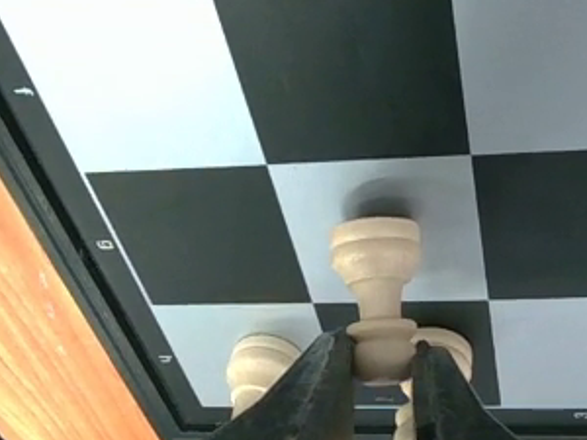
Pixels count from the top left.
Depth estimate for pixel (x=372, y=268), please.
0.144 meters
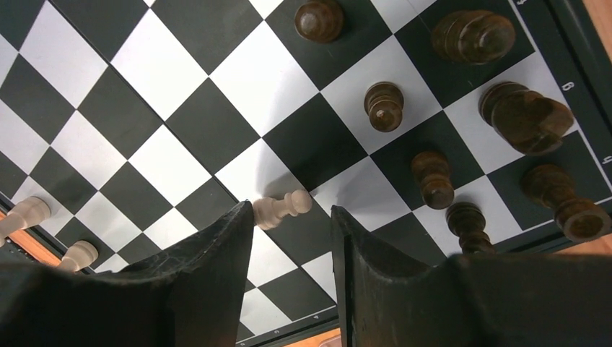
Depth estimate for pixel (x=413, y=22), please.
0.112 meters
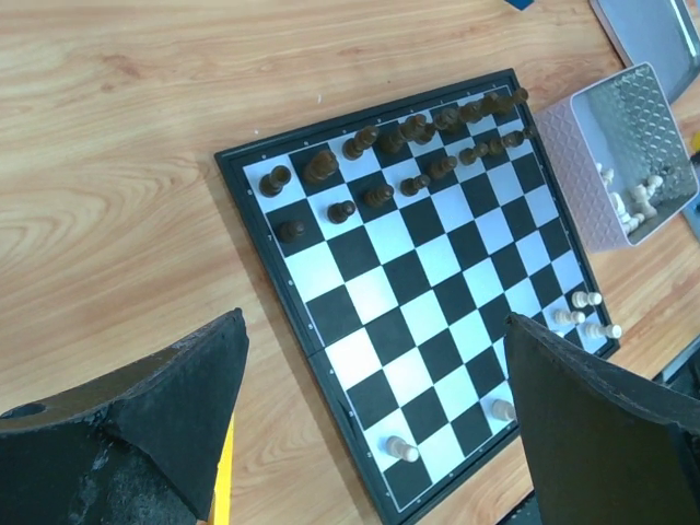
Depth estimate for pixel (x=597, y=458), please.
0.084 meters
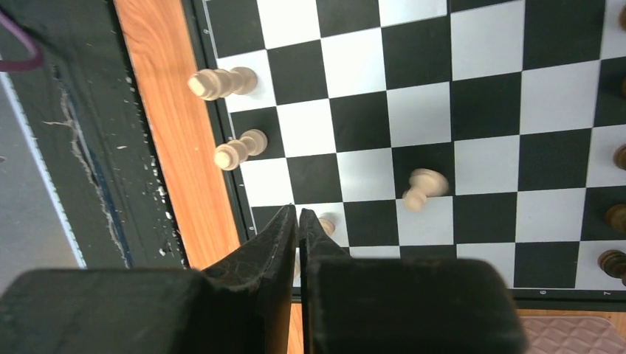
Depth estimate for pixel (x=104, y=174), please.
0.287 meters
